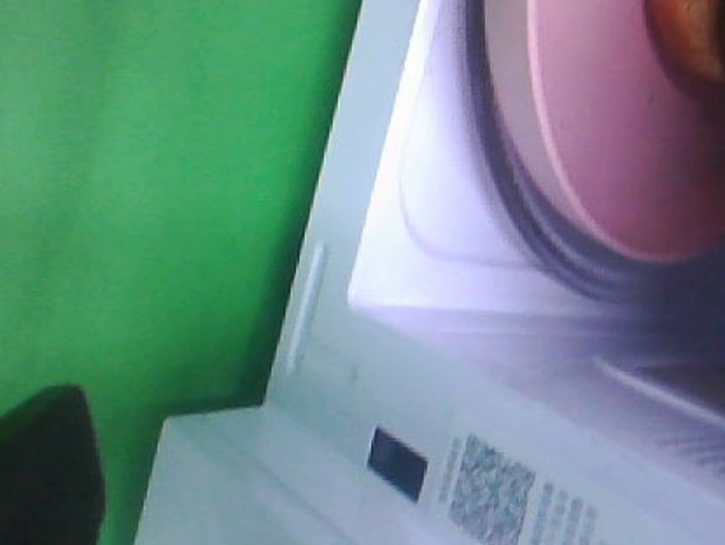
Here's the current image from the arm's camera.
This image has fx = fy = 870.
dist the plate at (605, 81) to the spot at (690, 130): 2.1 inches
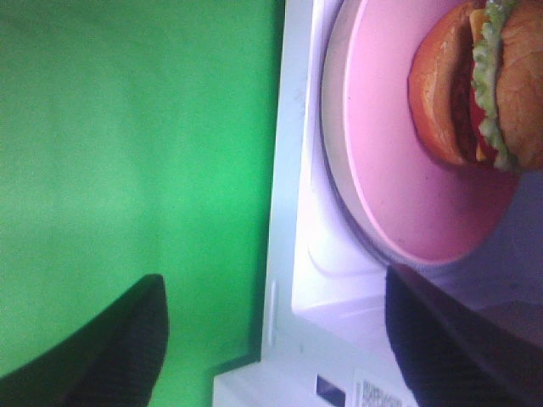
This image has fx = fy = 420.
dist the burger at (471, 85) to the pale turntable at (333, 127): 3.5 inches
